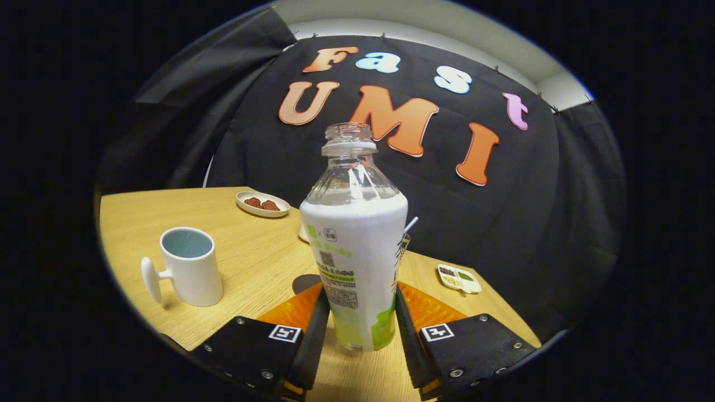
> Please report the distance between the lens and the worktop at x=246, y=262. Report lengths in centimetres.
26.3 cm
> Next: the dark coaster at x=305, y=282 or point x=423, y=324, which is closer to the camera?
point x=423, y=324
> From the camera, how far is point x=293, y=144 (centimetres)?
71.8 cm
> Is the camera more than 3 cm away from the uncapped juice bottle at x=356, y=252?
yes
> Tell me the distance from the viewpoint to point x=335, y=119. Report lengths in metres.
0.663 m
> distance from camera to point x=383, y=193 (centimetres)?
8.6 cm
